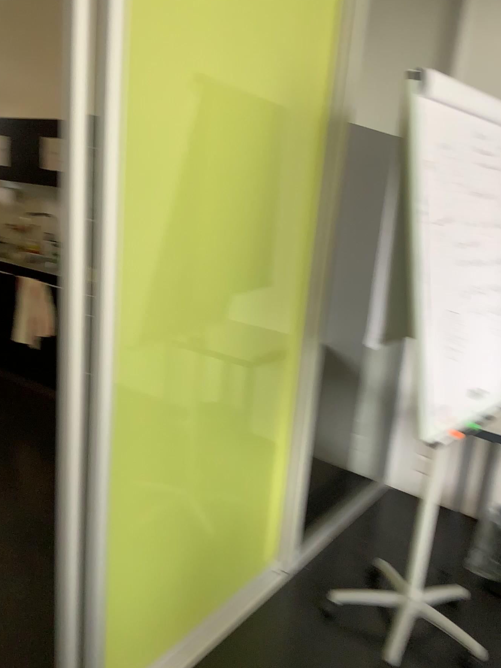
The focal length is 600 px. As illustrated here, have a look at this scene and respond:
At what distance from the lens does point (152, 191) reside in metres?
1.48

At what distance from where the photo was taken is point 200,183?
1682mm

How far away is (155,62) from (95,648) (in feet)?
5.10

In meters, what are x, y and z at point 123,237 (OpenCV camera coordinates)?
(-0.30, -0.23, 1.43)

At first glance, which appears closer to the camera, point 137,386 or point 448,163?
point 137,386

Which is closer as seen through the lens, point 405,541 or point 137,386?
point 137,386

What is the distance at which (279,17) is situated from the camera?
185 cm

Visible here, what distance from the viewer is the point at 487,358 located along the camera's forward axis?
2.04m

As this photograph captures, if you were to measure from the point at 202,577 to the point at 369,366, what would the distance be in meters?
1.62

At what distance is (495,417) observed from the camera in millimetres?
2269

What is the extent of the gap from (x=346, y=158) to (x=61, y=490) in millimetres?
2150

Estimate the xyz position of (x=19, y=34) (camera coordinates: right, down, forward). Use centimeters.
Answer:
(-169, -220, 442)

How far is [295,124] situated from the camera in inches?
75.4

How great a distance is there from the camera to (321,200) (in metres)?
2.11

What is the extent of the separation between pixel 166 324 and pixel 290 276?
24.1 inches

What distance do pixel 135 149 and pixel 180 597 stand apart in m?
1.48

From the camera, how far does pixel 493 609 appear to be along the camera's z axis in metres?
2.43

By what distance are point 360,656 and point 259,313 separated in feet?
4.18

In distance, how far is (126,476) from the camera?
1646mm

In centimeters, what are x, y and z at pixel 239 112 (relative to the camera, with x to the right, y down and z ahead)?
(-3, -62, 170)

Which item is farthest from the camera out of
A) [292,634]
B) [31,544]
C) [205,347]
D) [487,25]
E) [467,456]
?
[467,456]

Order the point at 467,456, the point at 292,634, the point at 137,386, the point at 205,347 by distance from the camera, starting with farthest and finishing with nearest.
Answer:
the point at 467,456
the point at 292,634
the point at 205,347
the point at 137,386
